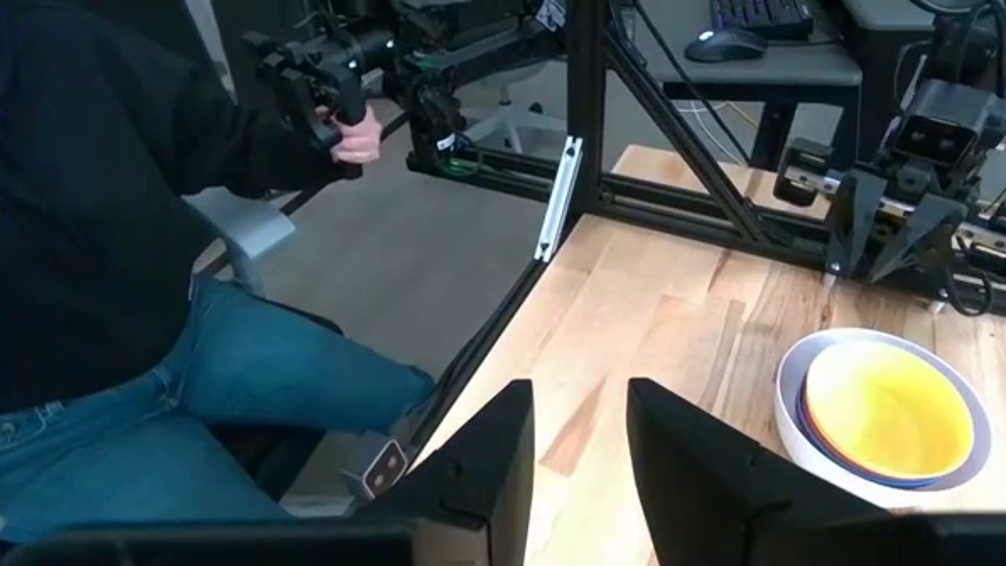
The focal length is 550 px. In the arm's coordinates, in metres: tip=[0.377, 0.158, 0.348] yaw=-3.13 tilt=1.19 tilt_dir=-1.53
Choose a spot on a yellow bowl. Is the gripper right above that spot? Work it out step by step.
Yellow bowl: pixel (887, 414)
Going straight down, the gripper lands: below the image
Error right in the image ≈ 0.261 m
Error up in the image ≈ 0.200 m
Image right, in the arm's axes = (cos(yaw), sin(yaw)) = (cos(-3.13), sin(-3.13)) = (-1.000, -0.012)
Image up, in the arm's axes = (-sin(yaw), cos(yaw)) = (0.012, -1.000)
Move = error right × image right + error up × image up = 0.261 × (-1.000, -0.012) + 0.200 × (0.012, -1.000) = (-0.259, -0.203) m
New position = tip + move = (0.377, 0.158) + (-0.259, -0.203) = (0.118, -0.045) m
Length of the move = √((-0.259)² + (-0.203)²) = 0.329 m
Lined up (within 0.02 m)? 0.329 ≥ 0.02, so no
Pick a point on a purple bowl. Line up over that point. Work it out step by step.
Purple bowl: pixel (802, 411)
Going straight down, the gripper lands: below the image
Error right in the image ≈ 0.198 m
Error up in the image ≈ 0.212 m
Image right, in the arm's axes = (cos(yaw), sin(yaw)) = (cos(-3.13), sin(-3.13)) = (-1.000, -0.012)
Image up, in the arm's axes = (-sin(yaw), cos(yaw)) = (0.012, -1.000)
Move = error right × image right + error up × image up = 0.198 × (-1.000, -0.012) + 0.212 × (0.012, -1.000) = (-0.195, -0.214) m
New position = tip + move = (0.377, 0.158) + (-0.195, -0.214) = (0.182, -0.056) m
Length of the move = √((-0.195)² + (-0.214)²) = 0.290 m
Lined up before moving (within 0.02 m)? 0.290 ≥ 0.02, so no
